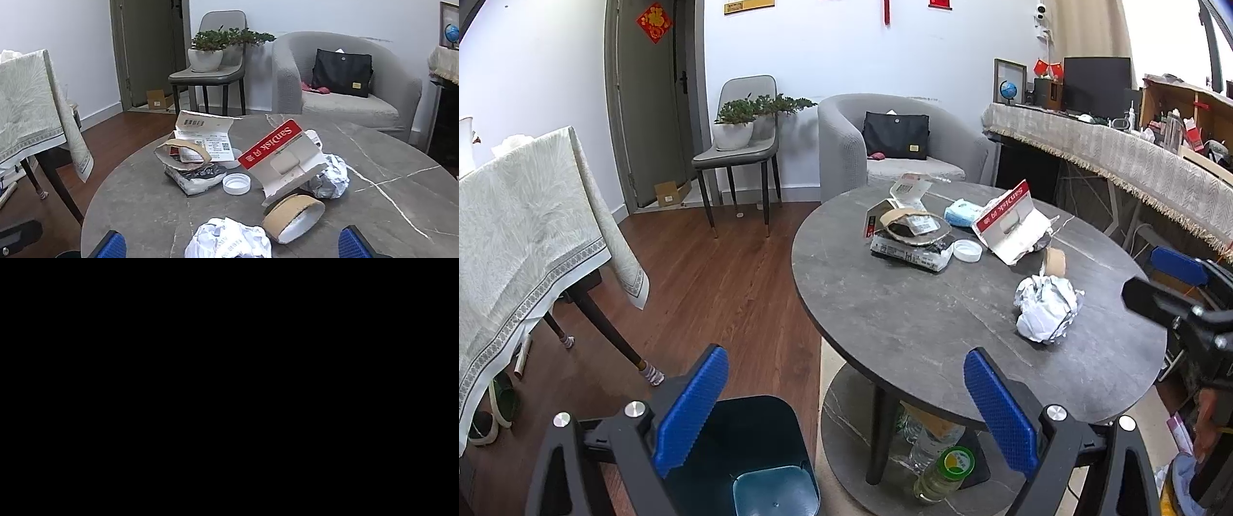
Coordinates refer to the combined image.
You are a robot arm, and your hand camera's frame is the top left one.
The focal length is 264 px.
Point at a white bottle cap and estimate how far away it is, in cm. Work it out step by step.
Position in the image: (236, 184)
Edge pixels: (222, 184), (251, 184)
Size in pixels = 251 - 222 = 29 px
Actual size ≈ 3.3 cm
Distance = focal length * actual size / size in pixels = 264 * 3.3 / 29 = 30.0 cm
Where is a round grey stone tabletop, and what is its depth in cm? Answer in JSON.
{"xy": [381, 207], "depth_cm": 24.6}
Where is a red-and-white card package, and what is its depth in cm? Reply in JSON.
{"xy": [282, 158], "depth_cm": 27.2}
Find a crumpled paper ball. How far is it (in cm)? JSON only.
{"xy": [227, 252], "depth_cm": 16.8}
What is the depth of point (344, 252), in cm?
10.4
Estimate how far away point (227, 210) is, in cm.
26.4
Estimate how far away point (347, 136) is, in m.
0.412
